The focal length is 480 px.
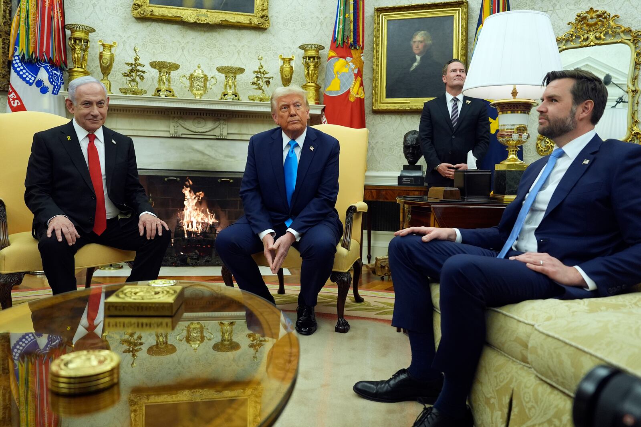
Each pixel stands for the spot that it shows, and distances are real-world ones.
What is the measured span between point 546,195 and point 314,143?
1.47 meters

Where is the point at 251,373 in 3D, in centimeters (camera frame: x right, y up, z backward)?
(-16, -38, -115)

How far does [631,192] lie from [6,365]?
1.85m

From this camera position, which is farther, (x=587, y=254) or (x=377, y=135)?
(x=377, y=135)

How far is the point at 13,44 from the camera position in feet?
14.0

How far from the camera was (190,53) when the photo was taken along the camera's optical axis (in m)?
4.81

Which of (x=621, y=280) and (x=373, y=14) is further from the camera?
(x=373, y=14)

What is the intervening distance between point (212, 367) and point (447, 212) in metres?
1.62

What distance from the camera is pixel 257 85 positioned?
482 centimetres

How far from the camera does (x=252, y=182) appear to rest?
2947mm

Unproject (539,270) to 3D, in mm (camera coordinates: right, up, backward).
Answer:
(710, -187, -1563)

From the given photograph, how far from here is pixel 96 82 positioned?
2.77 metres

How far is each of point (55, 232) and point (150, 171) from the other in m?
2.30

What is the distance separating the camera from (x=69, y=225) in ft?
8.04

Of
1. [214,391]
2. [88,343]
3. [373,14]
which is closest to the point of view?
[214,391]

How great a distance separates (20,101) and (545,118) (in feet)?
14.1

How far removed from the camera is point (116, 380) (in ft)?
3.59

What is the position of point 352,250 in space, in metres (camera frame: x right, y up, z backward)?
(0.20, -0.23, -2.97)

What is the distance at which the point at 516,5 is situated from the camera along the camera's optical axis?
473cm

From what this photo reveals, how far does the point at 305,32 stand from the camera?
495 centimetres

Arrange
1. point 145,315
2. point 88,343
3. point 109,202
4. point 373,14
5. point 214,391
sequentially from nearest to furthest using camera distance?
point 214,391 → point 88,343 → point 145,315 → point 109,202 → point 373,14

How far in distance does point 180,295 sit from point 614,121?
14.2 ft

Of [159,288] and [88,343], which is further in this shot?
[159,288]
